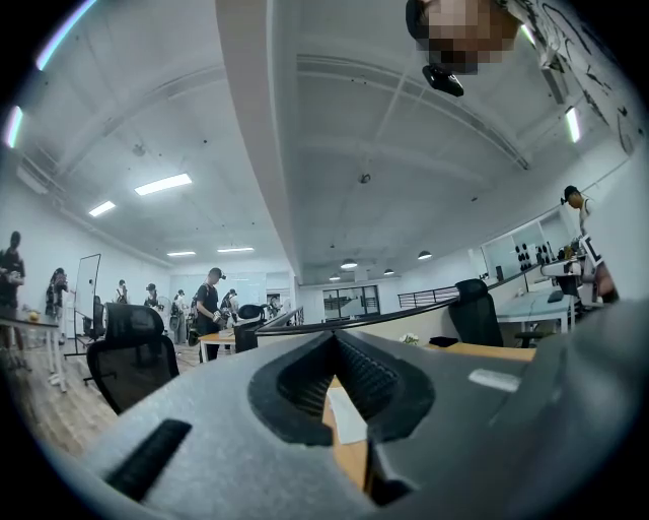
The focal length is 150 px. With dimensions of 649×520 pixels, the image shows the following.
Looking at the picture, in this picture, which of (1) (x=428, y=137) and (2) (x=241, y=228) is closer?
(1) (x=428, y=137)

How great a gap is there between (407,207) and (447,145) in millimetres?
2081

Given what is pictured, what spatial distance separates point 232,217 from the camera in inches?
154.47

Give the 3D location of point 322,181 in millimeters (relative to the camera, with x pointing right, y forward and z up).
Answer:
(-152, 3010, 1579)

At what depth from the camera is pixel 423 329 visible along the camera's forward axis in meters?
0.931

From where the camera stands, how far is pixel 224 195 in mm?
3048

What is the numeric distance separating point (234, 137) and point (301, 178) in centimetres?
143.2

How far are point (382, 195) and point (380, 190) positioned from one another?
217 millimetres

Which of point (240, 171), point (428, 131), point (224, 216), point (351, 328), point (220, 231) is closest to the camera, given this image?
point (351, 328)

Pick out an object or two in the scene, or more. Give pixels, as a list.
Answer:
- table (488,349)
- shirt (346,415)

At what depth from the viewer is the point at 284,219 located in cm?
183.6

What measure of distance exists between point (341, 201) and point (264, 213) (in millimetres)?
2176

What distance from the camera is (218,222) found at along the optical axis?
3.987m

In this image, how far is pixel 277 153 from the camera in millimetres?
935

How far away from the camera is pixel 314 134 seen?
202.0cm

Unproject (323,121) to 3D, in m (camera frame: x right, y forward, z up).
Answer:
(-0.093, 1.824, 1.998)

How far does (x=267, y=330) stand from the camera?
843 millimetres

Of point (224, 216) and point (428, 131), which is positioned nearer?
point (428, 131)
